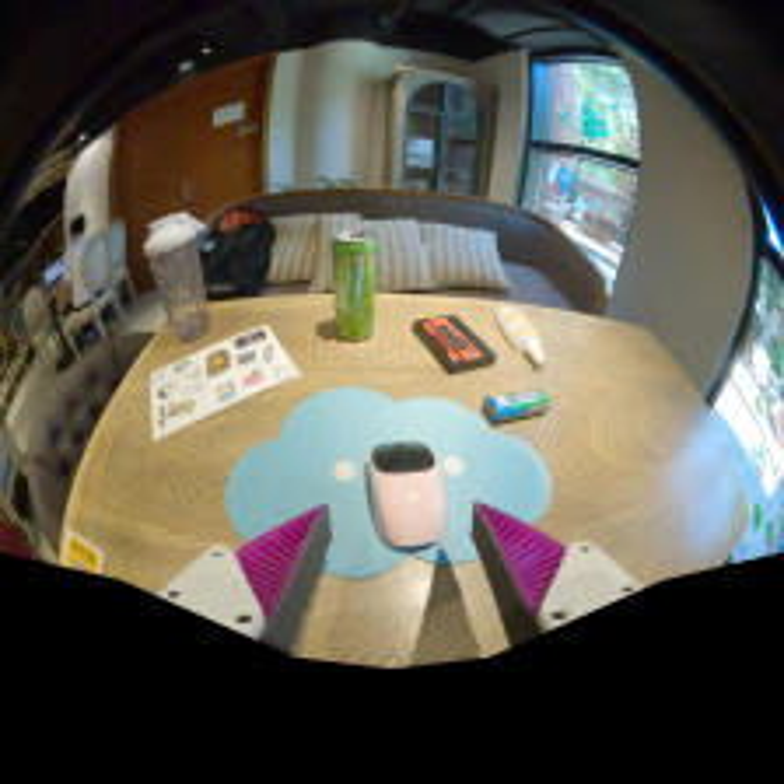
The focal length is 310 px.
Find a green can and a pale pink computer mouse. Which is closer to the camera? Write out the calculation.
Green can: pixel (351, 253), depth ≈ 35.3 cm
Pale pink computer mouse: pixel (407, 484), depth ≈ 24.2 cm
Depths: 24.2 < 35.3
Closer to the camera: pale pink computer mouse
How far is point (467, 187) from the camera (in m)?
2.338
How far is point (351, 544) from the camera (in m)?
0.230
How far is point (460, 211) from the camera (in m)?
1.287
